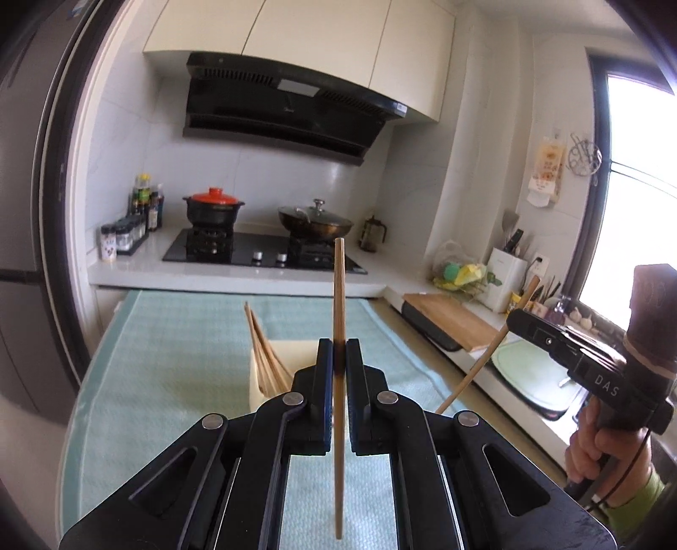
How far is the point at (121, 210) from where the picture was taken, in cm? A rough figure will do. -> The depth is 74 cm.
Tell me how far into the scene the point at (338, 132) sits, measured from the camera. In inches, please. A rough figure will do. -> 41 in.
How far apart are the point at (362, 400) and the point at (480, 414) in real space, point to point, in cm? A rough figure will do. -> I'd say 57 cm.
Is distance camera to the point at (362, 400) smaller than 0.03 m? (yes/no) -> No
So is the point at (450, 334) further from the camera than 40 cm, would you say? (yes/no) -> Yes
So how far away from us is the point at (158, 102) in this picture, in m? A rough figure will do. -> The point at (158, 102) sits about 0.78 m away.
